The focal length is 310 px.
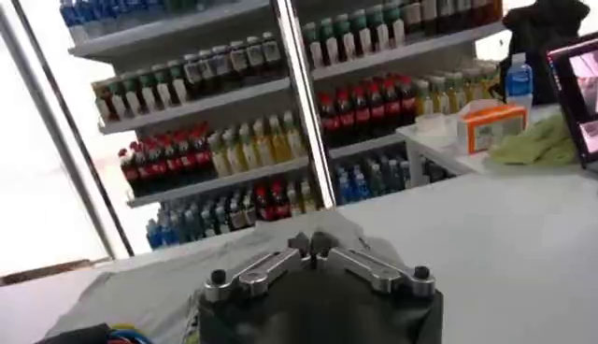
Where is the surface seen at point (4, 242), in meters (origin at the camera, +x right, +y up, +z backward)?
(-2.140, -0.462, -2.199)

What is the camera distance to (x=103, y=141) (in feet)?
6.590

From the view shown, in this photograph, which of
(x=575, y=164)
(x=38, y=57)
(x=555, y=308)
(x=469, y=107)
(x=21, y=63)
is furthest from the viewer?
(x=21, y=63)

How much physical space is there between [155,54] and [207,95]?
438mm

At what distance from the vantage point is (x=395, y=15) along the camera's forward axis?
130.4 cm

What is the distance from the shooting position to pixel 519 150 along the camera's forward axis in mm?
675

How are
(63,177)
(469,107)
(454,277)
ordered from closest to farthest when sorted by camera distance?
(454,277), (469,107), (63,177)

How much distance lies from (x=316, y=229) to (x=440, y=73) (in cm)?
126.7

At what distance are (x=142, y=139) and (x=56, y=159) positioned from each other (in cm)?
86.2

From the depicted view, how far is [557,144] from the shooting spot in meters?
0.641

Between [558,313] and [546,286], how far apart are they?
0.140 ft

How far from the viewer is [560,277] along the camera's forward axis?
37.6cm

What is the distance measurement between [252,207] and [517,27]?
1267 millimetres

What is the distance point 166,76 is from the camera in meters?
1.364

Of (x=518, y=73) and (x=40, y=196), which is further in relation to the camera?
(x=40, y=196)

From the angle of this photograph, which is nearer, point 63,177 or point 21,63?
point 21,63

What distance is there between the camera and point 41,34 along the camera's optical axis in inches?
70.57

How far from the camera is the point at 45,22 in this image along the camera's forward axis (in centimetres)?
177.5

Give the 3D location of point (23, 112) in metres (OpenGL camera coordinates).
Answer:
(-1.774, 0.415, -1.948)

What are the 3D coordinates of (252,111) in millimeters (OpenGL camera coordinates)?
(-274, 363, -1699)

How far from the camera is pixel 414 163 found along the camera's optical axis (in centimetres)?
124.1

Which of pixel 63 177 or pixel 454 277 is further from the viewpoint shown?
pixel 63 177

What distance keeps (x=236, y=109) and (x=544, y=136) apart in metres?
1.384
